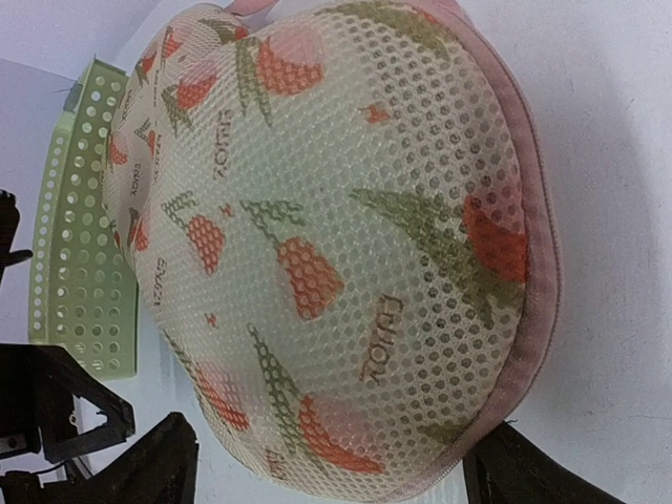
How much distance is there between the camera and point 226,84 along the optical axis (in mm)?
108

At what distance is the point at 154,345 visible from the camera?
10.09 inches

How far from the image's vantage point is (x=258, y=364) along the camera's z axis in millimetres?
104

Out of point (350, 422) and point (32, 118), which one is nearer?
point (350, 422)

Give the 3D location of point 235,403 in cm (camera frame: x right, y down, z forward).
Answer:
(-3.1, 5.1, 11.2)

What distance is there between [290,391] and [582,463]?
0.321 feet

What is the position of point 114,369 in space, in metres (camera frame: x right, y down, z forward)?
(-0.184, 0.100, 0.262)

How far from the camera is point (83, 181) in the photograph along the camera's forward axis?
0.841 ft

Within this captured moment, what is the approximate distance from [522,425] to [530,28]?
0.477 feet

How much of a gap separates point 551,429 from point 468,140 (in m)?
0.094

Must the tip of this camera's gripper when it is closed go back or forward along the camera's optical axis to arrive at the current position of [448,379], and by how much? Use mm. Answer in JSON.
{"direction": "back", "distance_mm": 22}

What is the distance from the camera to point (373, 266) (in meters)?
0.081

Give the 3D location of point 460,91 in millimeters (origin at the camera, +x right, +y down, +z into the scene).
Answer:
(28, -34, 68)

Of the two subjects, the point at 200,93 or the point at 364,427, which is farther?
the point at 200,93

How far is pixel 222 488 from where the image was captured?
0.191 meters

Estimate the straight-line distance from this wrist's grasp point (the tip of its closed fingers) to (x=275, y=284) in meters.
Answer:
0.045

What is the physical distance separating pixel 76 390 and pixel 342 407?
0.470ft

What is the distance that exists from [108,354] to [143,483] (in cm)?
24.6

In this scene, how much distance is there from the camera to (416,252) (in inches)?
2.96

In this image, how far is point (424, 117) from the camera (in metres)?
0.073

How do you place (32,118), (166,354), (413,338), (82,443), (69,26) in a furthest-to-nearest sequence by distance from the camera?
(32,118)
(69,26)
(166,354)
(82,443)
(413,338)

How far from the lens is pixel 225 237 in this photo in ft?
0.362

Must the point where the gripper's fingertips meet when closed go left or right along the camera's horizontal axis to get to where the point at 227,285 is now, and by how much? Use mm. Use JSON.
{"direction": "left", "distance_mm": 33}

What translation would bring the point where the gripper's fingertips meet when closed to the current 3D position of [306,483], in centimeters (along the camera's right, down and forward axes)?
(-0.8, 2.2, 0.4)

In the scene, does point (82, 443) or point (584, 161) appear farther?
point (82, 443)

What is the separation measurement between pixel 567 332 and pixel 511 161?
0.213 ft

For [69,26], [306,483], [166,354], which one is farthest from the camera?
[69,26]
